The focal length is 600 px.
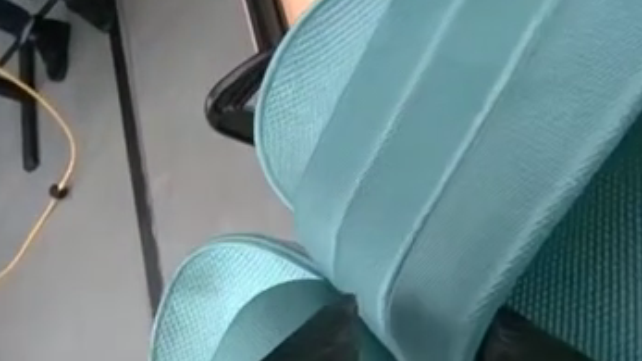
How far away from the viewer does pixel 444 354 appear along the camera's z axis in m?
0.098

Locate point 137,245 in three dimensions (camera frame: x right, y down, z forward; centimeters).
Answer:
(-59.4, 21.4, 198.3)

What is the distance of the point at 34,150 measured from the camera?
2.591 metres

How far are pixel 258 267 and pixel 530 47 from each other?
0.106m

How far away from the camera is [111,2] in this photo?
7.946 feet

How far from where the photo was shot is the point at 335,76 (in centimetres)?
16.0

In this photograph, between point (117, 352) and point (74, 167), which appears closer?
point (117, 352)

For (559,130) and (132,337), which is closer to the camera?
(559,130)

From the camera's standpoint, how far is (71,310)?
2.162 meters

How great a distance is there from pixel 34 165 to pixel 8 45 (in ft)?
2.021

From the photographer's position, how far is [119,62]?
2.294 meters

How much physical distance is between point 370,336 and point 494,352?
0.133 ft

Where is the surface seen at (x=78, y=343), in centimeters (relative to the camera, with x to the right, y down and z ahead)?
(-83.7, 56.7, 209.4)

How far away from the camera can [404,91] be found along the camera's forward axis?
131mm

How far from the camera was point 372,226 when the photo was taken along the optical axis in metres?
0.123

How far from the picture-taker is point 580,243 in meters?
0.116

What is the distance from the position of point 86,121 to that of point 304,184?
2.392m

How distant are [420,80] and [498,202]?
0.039 metres

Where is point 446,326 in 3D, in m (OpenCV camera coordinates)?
(0.021, 0.025, 0.099)

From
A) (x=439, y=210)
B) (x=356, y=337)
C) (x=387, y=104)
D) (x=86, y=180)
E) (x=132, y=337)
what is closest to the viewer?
(x=356, y=337)

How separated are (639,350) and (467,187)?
0.155 ft

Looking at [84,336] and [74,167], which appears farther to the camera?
[74,167]

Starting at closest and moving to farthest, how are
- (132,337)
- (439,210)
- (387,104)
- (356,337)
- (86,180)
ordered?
1. (356,337)
2. (439,210)
3. (387,104)
4. (132,337)
5. (86,180)
